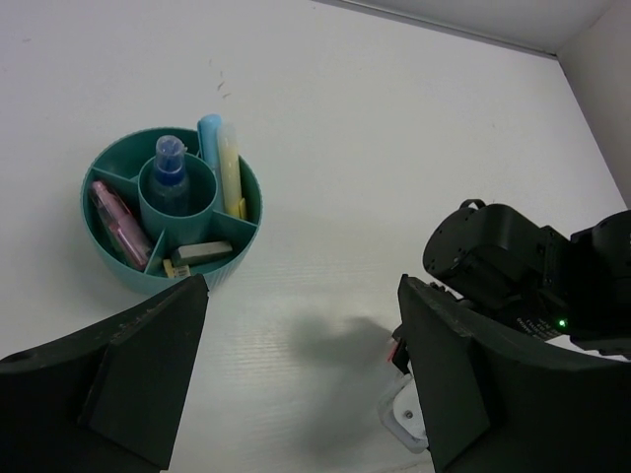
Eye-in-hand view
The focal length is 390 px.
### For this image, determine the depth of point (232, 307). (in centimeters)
Looks like 40.3 cm.

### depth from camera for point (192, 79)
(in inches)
Roughly 19.6 in.

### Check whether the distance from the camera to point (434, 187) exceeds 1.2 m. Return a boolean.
False

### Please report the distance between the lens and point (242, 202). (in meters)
0.373 m.

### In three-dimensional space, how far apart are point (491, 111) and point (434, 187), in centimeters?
Estimated: 23.7 cm.

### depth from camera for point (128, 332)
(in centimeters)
9.1 cm or so.

